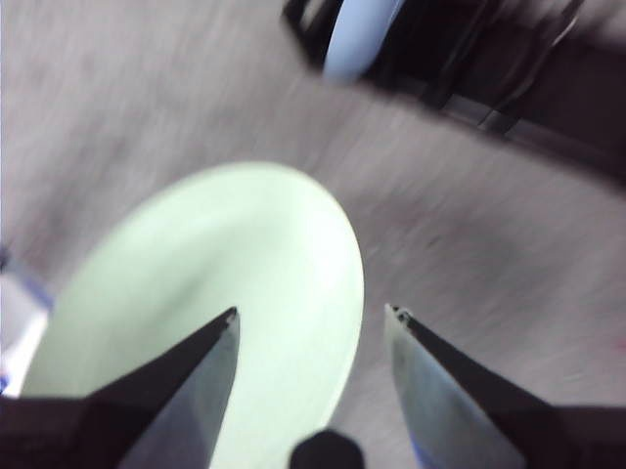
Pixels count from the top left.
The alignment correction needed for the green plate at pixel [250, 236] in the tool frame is 5.0 cm to the left and 4.4 cm down.
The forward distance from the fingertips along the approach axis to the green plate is 17.8 cm.
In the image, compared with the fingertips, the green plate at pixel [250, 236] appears higher.
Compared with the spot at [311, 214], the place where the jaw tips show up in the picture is lower.
